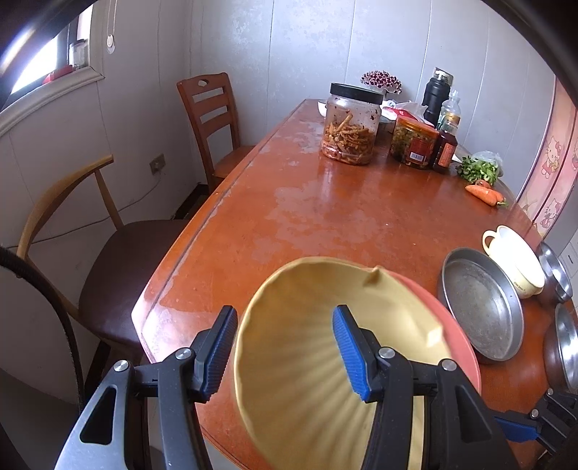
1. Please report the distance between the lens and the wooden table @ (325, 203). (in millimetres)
approx. 268 millimetres
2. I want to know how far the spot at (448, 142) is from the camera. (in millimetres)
approx. 350 millimetres
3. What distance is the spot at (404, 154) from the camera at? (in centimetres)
approx. 39.1 centimetres
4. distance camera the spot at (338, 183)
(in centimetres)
approx. 30.6 centimetres
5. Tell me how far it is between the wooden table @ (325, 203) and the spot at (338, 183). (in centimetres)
approx. 6.0 centimetres
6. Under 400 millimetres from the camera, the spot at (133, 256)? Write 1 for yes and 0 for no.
0
